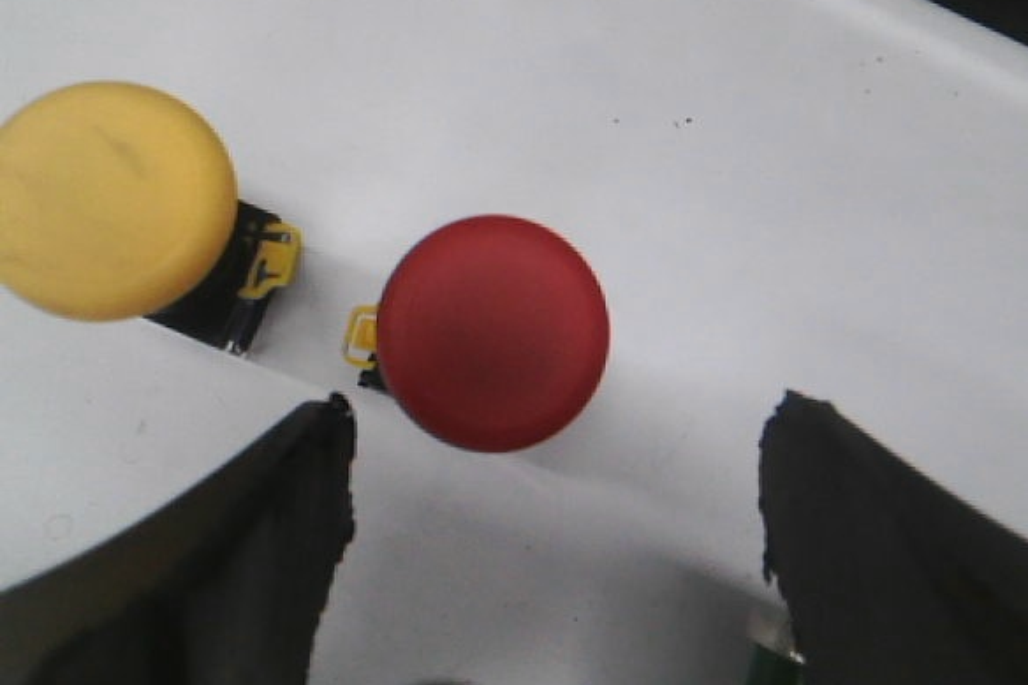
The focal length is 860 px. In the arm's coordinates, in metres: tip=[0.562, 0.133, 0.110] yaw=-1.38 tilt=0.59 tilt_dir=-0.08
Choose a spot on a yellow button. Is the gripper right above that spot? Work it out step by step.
Yellow button: pixel (118, 199)
Where the gripper would land: (478, 479)
Error right in the image ≈ -0.066 m
Error up in the image ≈ 0.043 m
Image right, in the arm's axes = (cos(yaw), sin(yaw)) = (cos(-1.38), sin(-1.38)) = (0.190, -0.982)
Image up, in the arm's axes = (-sin(yaw), cos(yaw)) = (0.982, 0.190)
Move = error right · image right + error up · image up = -0.066 · (0.190, -0.982) + 0.043 · (0.982, 0.190) = (0.030, 0.073) m
Target = tip + move = (0.562, 0.133) + (0.030, 0.073) = (0.592, 0.206) m
Distance to move = √(0.030² + 0.073²) = 0.079 m
Lined up (within 0.02 m)? 0.079 ≥ 0.02, so no
